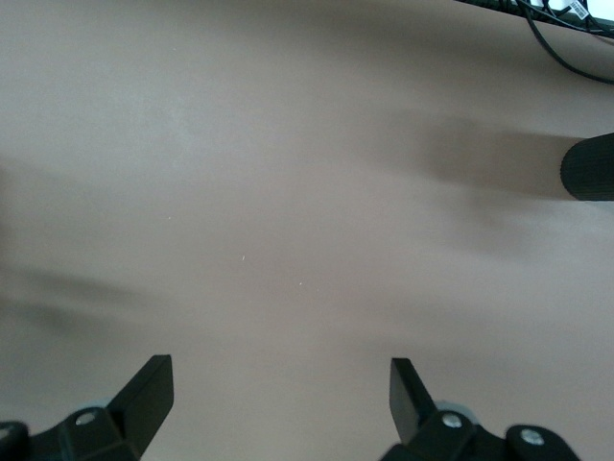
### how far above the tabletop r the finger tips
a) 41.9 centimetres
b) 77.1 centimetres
a) 41.9 centimetres

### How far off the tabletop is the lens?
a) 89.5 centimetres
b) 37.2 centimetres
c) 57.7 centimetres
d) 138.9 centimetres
c) 57.7 centimetres

